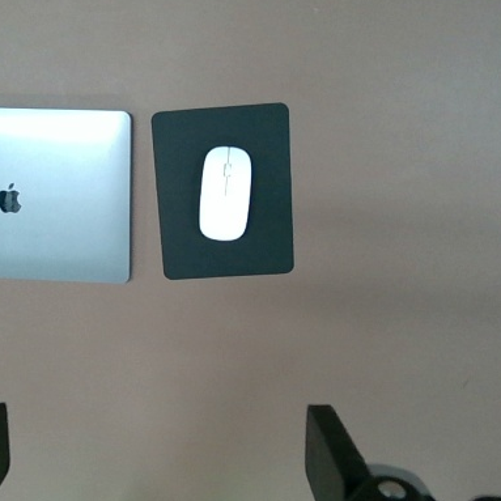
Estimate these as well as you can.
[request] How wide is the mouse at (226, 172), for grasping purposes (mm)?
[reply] About 58 mm.
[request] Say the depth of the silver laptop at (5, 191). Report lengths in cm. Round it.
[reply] About 63 cm.
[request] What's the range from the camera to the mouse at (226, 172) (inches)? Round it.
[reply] About 24 in.
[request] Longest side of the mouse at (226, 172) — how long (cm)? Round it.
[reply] About 11 cm.
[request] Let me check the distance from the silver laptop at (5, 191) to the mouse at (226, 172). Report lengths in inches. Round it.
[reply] About 11 in.
